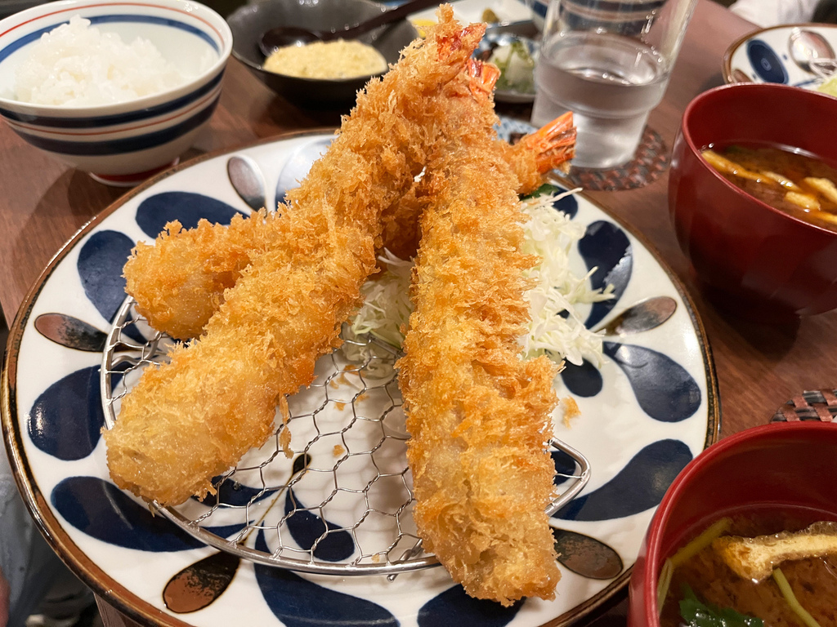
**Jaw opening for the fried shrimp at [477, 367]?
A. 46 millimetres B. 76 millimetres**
A

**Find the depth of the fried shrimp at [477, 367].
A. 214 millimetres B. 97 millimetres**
A

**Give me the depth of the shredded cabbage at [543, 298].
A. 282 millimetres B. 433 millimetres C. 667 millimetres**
A

